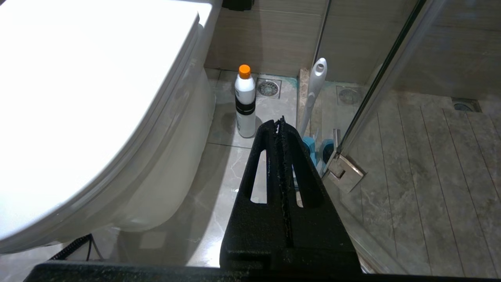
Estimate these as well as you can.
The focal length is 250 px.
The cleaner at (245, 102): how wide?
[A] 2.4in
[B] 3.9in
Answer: [A] 2.4in
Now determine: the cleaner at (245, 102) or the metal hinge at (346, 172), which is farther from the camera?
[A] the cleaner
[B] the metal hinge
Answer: [A] the cleaner
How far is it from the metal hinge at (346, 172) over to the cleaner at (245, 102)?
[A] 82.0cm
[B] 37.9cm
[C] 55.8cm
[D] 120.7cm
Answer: [B] 37.9cm
